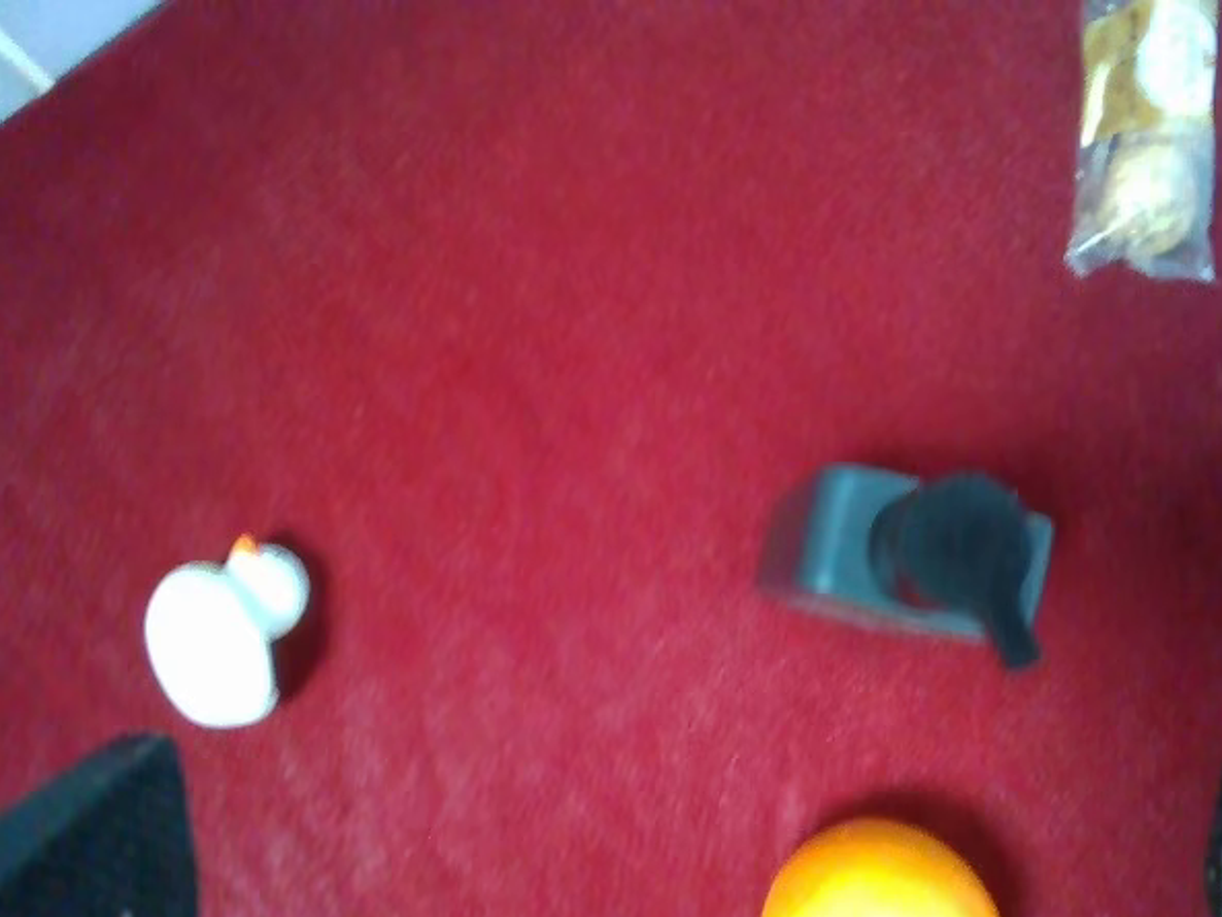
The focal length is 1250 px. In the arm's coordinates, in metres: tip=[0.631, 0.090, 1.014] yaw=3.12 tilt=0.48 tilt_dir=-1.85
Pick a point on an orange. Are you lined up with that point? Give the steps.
Orange: at (872, 907)
Where the gripper would land: (560, 642)
Offset right in the picture: about 0.085 m
Offset up in the picture: about -0.072 m
Picture right, in the arm's axes = (cos(yaw), sin(yaw)) = (cos(3.12), sin(3.12)) = (-1.000, 0.022)
Picture up, in the arm's axes = (-sin(yaw), cos(yaw)) = (-0.022, -1.000)
Move = offset right * picture right + offset up * picture up = 0.085 * (-1.000, 0.022) + (-0.072) * (-0.022, -1.000) = (-0.083, 0.074) m
New position = tip + move = (0.631, 0.090) + (-0.083, 0.074) = (0.548, 0.164) m
Distance to move = sqrt((-0.083)^2 + 0.074^2) = 0.111 m
Lined up (within 0.02 m)? 0.111 >= 0.02, so no
